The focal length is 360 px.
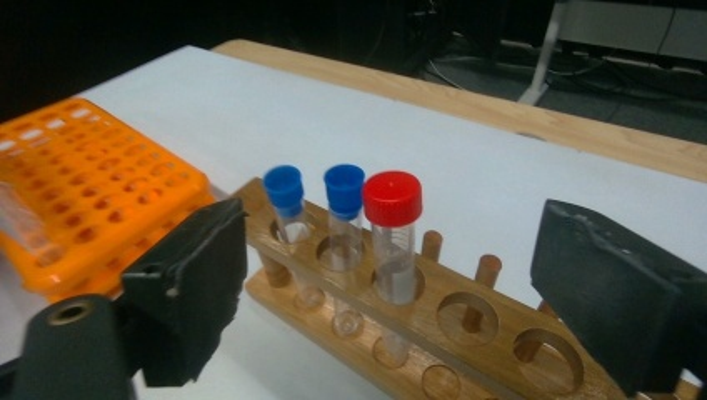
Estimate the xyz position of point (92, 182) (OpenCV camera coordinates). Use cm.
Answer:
(-20.1, -1.3, 27.7)

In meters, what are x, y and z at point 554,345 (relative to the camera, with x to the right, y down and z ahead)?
(0.076, 0.055, 0.135)

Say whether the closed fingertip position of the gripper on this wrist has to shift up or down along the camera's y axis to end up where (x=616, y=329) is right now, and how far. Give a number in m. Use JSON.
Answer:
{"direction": "down", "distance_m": 0.018}

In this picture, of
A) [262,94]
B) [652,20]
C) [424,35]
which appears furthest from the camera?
[424,35]

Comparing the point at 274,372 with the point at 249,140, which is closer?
the point at 274,372

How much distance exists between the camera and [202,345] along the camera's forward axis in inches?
2.68

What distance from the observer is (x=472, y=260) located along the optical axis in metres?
0.260

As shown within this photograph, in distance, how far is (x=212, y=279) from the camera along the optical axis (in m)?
0.071

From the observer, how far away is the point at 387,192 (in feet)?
0.403

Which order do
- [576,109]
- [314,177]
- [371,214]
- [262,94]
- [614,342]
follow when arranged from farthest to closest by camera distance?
1. [576,109]
2. [262,94]
3. [314,177]
4. [371,214]
5. [614,342]

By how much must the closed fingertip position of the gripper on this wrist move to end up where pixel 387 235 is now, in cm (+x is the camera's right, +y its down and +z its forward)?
(0.3, 0.6, 1.6)

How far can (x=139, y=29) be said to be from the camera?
1128 millimetres

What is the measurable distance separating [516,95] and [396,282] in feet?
5.720

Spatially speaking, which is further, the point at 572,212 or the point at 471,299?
the point at 471,299

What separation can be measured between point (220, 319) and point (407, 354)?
0.140 m

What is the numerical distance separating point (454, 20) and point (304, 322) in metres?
2.131

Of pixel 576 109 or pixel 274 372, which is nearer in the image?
pixel 274 372

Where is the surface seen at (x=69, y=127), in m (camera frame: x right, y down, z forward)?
(-0.270, -0.069, 0.342)

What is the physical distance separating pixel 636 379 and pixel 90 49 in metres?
1.321

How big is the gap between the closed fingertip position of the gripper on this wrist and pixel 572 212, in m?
0.052

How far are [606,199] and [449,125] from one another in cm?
15.9

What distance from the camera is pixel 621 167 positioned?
32.0 centimetres

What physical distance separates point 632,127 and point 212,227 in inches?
69.79

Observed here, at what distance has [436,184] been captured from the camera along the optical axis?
0.321 meters

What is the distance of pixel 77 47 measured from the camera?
0.989m

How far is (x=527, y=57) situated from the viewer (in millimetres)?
1902

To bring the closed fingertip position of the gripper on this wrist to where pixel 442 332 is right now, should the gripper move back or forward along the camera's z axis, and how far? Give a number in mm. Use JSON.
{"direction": "forward", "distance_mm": 23}
